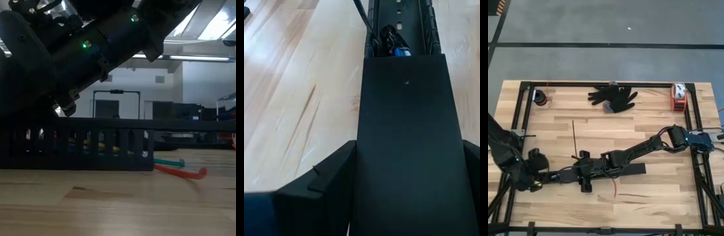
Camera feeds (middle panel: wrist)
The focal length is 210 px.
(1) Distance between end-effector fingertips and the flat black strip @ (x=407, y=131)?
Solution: 1.4 cm
